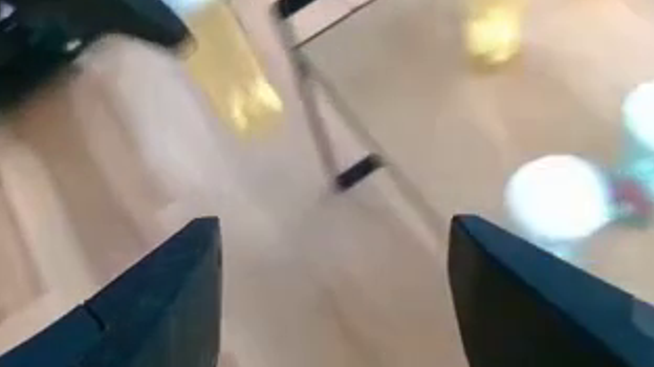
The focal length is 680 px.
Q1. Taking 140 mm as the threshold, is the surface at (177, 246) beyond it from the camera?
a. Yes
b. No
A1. b

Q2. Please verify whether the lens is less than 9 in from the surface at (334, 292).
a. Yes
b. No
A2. b

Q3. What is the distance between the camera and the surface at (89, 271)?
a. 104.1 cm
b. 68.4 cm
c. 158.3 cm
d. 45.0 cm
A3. d

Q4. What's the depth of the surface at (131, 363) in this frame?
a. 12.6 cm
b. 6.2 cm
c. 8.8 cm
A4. b

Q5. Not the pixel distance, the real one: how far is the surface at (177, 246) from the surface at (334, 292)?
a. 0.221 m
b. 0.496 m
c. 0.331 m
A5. c

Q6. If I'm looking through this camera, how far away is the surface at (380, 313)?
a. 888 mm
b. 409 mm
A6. b

